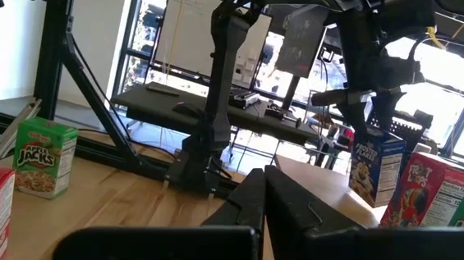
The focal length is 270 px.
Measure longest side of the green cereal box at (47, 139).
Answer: approx. 12.7 centimetres
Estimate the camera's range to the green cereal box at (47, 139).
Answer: approx. 42.2 centimetres
